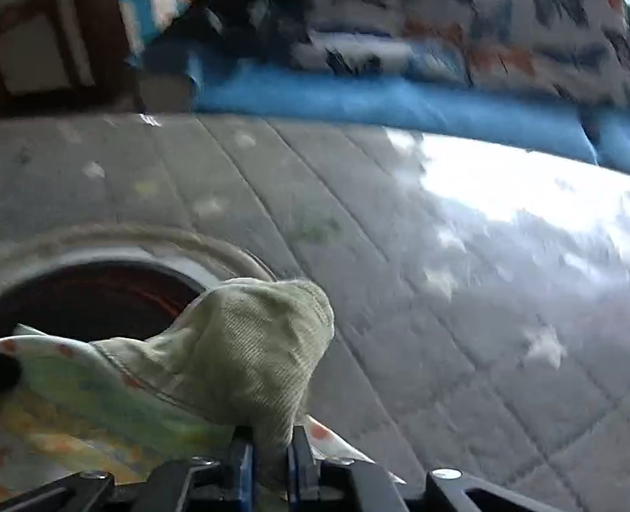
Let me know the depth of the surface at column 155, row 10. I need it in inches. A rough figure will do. around 116 inches
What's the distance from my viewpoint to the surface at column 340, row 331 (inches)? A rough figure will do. around 10 inches
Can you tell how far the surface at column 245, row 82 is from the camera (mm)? around 1469 millimeters
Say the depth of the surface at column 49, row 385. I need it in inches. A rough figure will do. around 7 inches
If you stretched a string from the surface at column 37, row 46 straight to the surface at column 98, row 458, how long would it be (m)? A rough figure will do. around 2.94 meters
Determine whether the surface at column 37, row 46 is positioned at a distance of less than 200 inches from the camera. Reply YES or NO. YES
